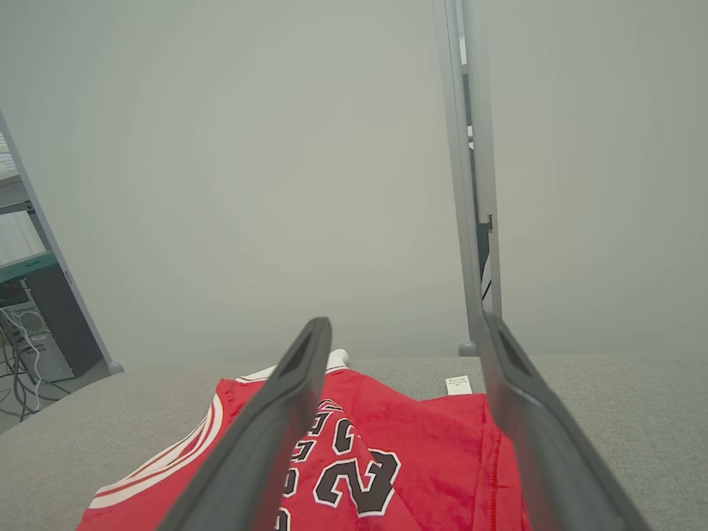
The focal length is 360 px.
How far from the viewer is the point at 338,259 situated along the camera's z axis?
0.759m

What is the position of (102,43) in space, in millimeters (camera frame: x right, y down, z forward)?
(-474, -420, 768)

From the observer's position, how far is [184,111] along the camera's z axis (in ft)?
2.497

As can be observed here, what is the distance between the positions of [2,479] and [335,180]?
0.607 metres

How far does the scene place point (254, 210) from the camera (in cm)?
78.0

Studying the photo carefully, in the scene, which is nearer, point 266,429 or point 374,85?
point 266,429

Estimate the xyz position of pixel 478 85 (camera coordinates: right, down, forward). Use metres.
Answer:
(0.204, -0.296, 0.600)

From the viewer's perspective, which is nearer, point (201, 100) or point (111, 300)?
point (201, 100)

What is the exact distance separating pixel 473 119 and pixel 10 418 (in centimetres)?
188.7

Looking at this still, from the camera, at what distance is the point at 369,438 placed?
0.313 m

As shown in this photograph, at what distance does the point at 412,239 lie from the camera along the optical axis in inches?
27.64

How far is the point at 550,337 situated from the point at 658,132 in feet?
1.290

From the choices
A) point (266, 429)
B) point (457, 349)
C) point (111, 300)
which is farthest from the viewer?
point (111, 300)

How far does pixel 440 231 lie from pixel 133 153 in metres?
0.649

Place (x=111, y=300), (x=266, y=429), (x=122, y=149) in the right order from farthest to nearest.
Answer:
(x=111, y=300) → (x=122, y=149) → (x=266, y=429)

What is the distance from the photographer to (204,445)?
14.45 inches

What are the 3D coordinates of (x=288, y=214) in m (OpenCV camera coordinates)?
(-0.128, -0.101, 0.762)

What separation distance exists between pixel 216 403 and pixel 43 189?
79.9 cm

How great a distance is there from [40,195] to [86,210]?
12.9 cm

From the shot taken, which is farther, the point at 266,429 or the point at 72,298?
the point at 72,298

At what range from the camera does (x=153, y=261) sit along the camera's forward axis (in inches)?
35.14

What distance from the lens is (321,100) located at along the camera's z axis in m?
0.680

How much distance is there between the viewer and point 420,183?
669 mm
